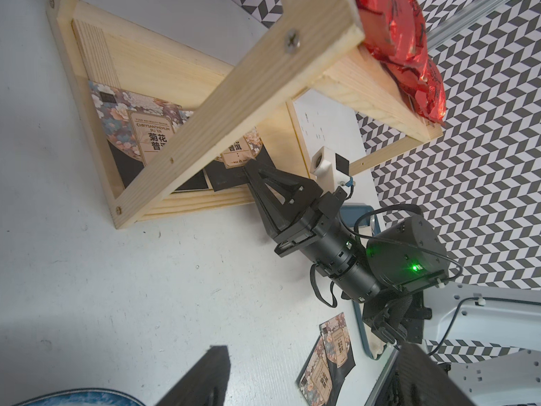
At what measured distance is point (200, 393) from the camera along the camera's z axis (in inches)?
2.92

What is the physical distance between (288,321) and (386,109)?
28.5cm

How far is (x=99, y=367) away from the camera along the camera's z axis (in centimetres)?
19.1

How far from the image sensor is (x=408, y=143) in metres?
0.303

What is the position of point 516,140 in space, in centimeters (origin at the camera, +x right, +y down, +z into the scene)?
(62.0, -15.0, 51.6)

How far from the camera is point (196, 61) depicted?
1.092ft

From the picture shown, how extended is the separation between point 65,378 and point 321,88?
245 mm

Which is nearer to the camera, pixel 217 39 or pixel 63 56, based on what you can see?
pixel 63 56

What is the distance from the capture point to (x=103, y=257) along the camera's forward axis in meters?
0.214

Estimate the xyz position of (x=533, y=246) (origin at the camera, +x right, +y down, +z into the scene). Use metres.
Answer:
(0.661, 0.099, 0.496)

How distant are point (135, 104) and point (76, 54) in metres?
0.053

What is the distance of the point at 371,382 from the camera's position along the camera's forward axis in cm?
42.3

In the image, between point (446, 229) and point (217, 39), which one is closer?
point (217, 39)

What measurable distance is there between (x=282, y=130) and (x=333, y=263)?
238 millimetres

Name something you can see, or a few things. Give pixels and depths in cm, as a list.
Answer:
- black tea bag [237, 152]: 28.5 cm

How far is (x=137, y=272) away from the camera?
226mm

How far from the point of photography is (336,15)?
0.248 feet
